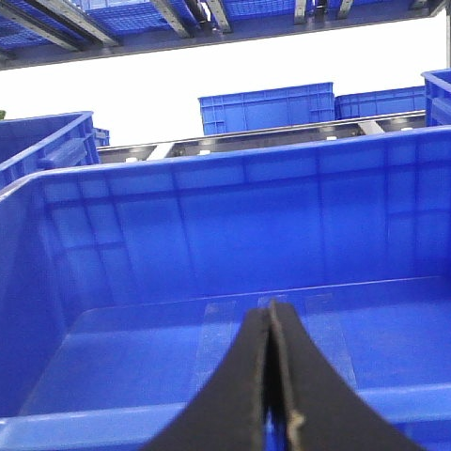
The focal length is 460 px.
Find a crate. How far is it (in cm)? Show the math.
Pixel: (306, 103)
Edge pixels: (202, 116), (333, 101)
Size in pixels = sqrt((333 - 202)**2 + (116 - 101)**2) = 132 px
Actual size ~ 37.5 cm
Distance = focal length * actual size / size in pixels = 460 * 37.5 / 132 = 130.7 cm
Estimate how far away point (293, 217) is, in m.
0.447
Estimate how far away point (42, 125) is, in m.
0.733
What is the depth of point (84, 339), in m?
0.448
